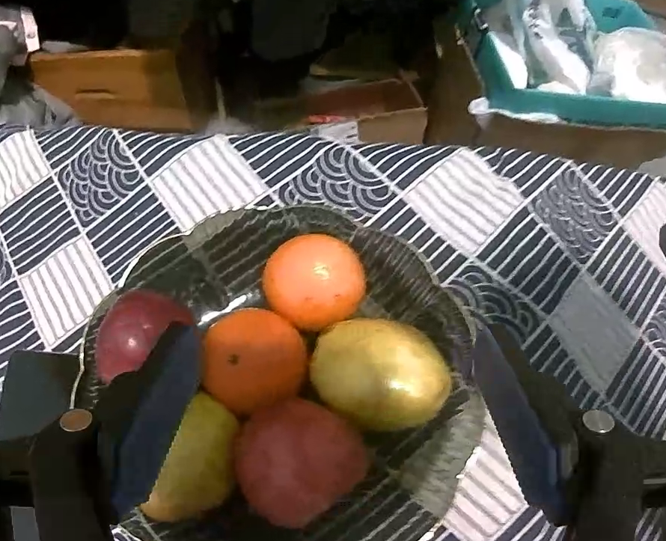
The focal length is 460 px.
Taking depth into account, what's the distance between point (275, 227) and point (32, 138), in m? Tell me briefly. About 0.266 m apart.
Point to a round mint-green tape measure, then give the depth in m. This photo doesn't show any round mint-green tape measure.
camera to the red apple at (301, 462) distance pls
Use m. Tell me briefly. Depth: 0.211 m.
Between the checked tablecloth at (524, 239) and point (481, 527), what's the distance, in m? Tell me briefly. It comes to 0.207 m.
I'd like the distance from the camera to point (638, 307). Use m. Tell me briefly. About 0.322 m.
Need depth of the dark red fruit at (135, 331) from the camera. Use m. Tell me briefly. It's roughly 0.232 m from the lens.
